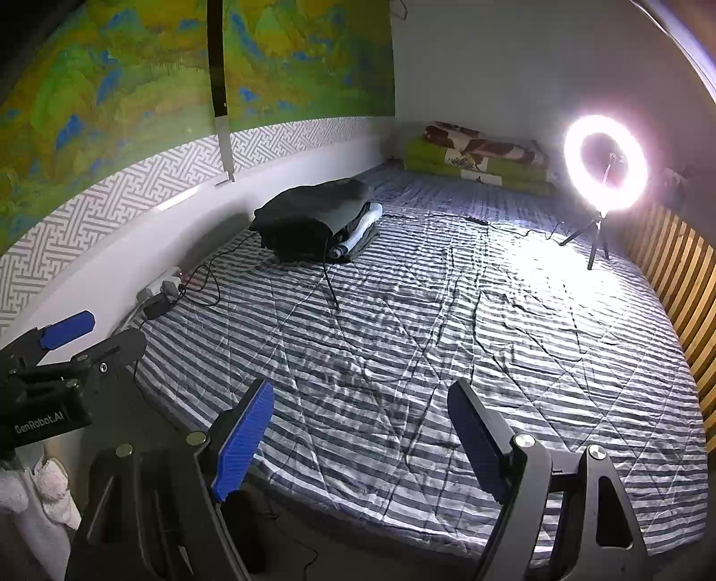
(1) Is the striped bed located at (447, 335) out past 30cm from the camera?
Solution: Yes.
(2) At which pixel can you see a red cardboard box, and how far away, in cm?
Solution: No red cardboard box in this image.
